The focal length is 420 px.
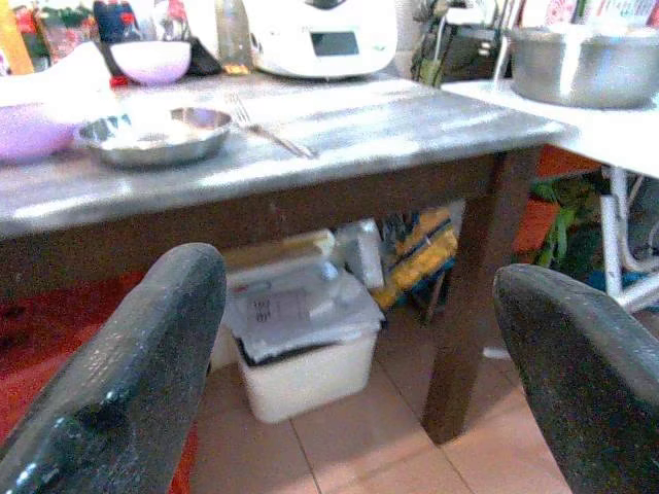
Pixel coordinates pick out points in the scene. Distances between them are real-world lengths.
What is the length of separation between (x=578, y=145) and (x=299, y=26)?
510mm

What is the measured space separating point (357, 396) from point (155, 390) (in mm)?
1032

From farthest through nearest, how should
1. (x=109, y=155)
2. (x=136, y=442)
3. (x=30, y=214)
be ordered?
(x=109, y=155) → (x=30, y=214) → (x=136, y=442)

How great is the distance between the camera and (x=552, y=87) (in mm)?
661

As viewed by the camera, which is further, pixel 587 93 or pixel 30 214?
pixel 587 93

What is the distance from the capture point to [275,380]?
34.31 inches

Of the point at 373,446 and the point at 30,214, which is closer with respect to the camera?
the point at 30,214

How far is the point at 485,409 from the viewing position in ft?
3.283

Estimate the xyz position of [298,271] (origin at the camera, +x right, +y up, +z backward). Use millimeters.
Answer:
(-83, -61, -1022)

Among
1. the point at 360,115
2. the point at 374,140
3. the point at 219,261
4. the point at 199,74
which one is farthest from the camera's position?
the point at 199,74

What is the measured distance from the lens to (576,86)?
24.99 inches

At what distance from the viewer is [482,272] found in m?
0.669

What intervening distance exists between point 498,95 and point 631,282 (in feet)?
1.545

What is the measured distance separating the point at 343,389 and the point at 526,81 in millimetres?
755

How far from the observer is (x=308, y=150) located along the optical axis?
17.78 inches

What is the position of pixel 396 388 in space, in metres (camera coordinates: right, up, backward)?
(0.163, -0.359, -1.053)

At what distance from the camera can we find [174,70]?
2.444 ft

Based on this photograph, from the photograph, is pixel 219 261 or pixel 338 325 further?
pixel 338 325

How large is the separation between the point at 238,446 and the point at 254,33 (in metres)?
0.848

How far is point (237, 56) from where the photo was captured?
927 millimetres

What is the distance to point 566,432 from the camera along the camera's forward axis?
7.5cm

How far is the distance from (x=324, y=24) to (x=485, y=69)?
40.6 centimetres

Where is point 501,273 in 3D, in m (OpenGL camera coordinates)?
(0.041, -0.007, -0.100)
